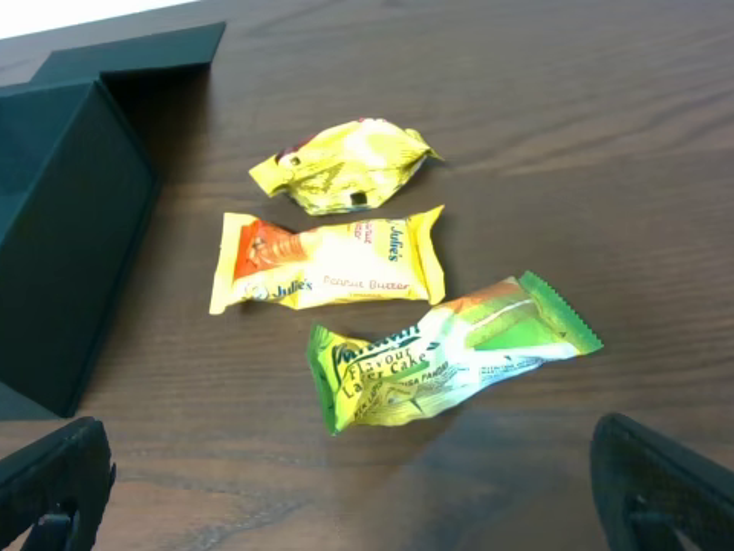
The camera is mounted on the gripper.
(1) Which way should the gripper move sideways to back away from the green packet located at (491, 334), right or left, from the camera's view?
Solution: Left
(2) If the gripper's lateral error is its position minus the green packet located at (491, 334)'s, with leftward positive in the camera view, is that error positive or negative?
Solution: Positive
